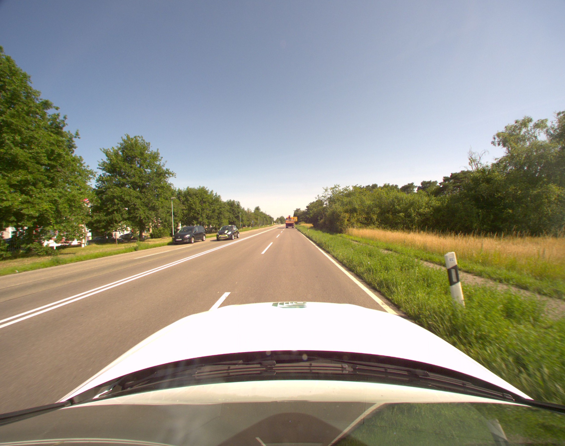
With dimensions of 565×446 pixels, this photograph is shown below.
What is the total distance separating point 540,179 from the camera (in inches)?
687

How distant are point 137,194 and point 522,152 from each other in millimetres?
38104

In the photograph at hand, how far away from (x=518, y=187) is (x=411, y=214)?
24.8ft

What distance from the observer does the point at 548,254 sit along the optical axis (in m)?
5.37

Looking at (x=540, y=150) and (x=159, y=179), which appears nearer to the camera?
(x=540, y=150)

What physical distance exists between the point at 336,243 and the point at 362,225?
13117 mm

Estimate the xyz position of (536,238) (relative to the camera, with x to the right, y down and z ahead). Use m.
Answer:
(17.40, 1.13, 14.68)

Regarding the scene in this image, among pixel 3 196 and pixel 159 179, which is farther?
pixel 159 179

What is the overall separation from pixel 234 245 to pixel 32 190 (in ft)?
42.6

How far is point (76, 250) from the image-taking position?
19.5 metres

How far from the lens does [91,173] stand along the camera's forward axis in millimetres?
24542

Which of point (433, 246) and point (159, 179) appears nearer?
point (433, 246)

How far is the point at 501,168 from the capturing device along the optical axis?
18.6 meters

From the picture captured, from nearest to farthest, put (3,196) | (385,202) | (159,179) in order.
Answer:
(3,196) → (385,202) → (159,179)

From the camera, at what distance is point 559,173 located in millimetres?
16761

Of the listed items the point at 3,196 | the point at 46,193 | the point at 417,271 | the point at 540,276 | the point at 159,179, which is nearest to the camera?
the point at 417,271

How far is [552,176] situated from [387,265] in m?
23.0

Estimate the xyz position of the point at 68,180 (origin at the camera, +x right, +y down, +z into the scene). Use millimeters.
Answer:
(-21977, -4117, 21332)

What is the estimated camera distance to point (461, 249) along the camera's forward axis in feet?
26.6

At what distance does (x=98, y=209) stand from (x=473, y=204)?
43293mm

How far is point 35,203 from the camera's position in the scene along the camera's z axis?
43.8ft

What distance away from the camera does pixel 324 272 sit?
6.50 m

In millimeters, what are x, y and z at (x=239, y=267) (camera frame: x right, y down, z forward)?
(-1670, 1591, 7441)
